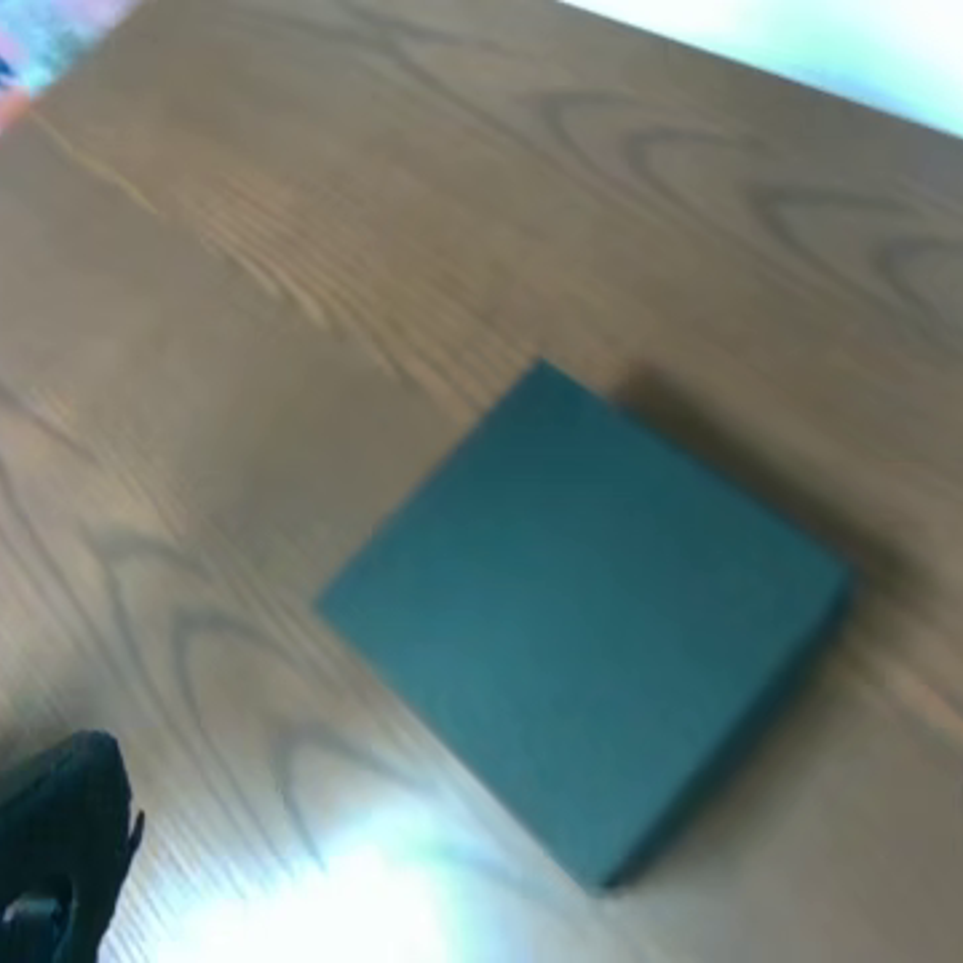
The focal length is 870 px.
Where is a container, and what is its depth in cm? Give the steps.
Pixel: (584, 616)
Edge pixels: (459, 755), (721, 472)
Size in pixels = sqrt((721 - 459)**2 + (755 - 472)**2) = 386 px
True size ~ 18.3 cm
Distance = focal length * true size / size in pixels = 870 * 18.3 / 386 = 41.2 cm
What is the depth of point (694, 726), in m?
0.377
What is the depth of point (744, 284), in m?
0.568
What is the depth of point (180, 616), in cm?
56.8
